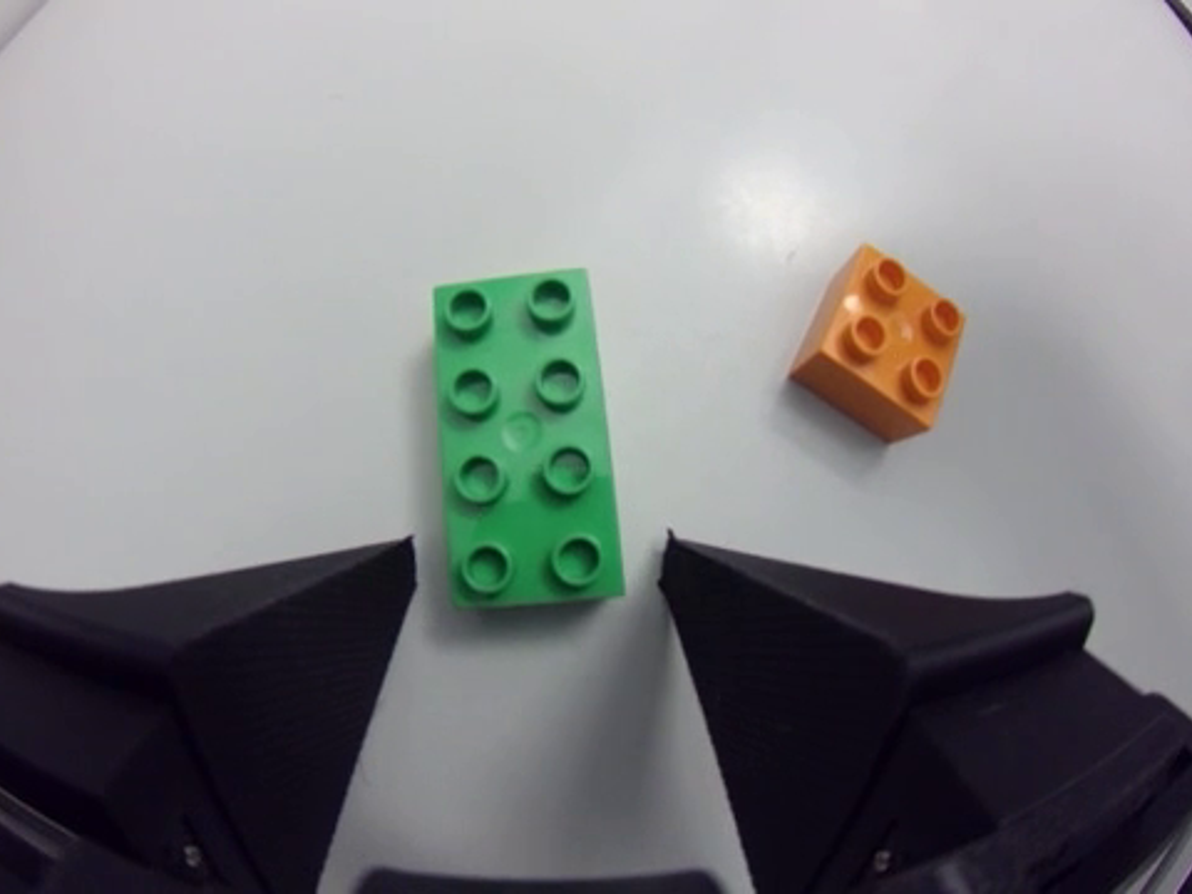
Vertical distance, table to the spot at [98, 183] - 0.0 centimetres
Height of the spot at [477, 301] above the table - 2.1 centimetres
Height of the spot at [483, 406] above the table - 2.4 centimetres
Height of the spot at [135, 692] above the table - 7.5 centimetres
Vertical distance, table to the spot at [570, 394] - 2.3 centimetres
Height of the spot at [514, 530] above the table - 2.1 centimetres
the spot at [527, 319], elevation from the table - 2.0 centimetres
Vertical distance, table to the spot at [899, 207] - 0.0 centimetres
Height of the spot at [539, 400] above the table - 2.0 centimetres
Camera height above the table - 12.2 centimetres
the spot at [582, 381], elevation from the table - 2.2 centimetres
